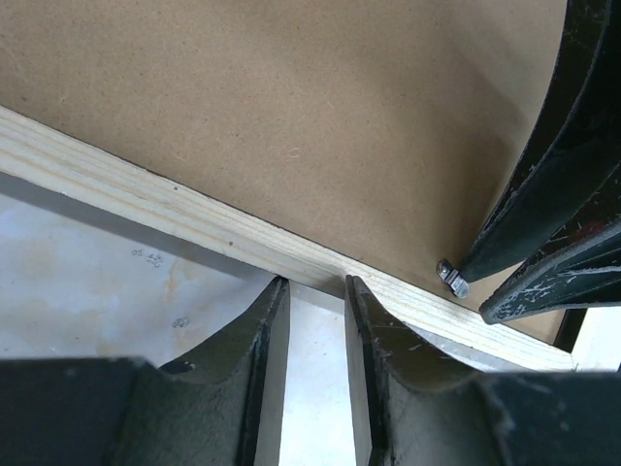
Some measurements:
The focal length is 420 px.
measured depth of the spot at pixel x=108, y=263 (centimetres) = 13.5
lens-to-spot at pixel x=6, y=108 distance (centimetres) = 10.2
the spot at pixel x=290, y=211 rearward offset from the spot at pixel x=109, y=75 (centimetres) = 3.0
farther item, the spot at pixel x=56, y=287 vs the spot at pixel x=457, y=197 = spot at pixel x=457, y=197
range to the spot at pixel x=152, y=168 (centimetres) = 12.7
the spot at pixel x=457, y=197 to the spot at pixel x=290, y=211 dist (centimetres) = 7.9
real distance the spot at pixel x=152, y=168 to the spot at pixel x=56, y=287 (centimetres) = 4.7
